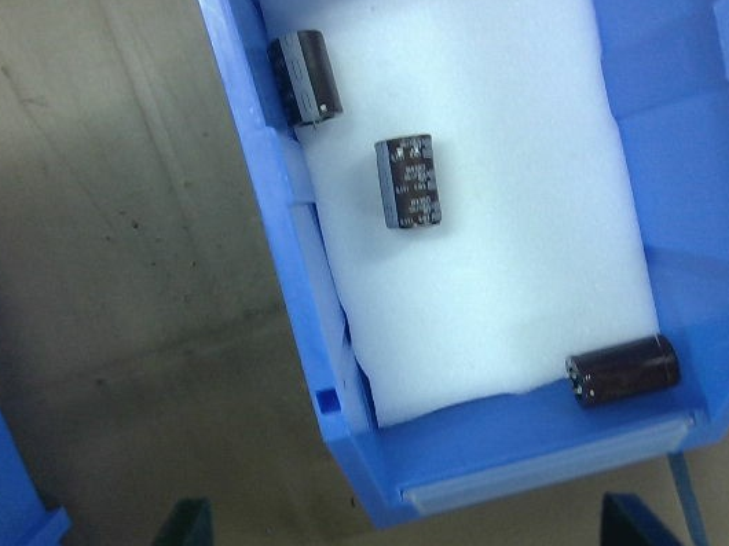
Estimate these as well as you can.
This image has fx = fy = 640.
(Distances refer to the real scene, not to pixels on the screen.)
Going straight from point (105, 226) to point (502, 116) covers 240 millimetres.
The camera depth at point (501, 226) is 348 millimetres.
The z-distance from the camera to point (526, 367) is 357 millimetres.
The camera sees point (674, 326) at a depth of 332 millimetres.
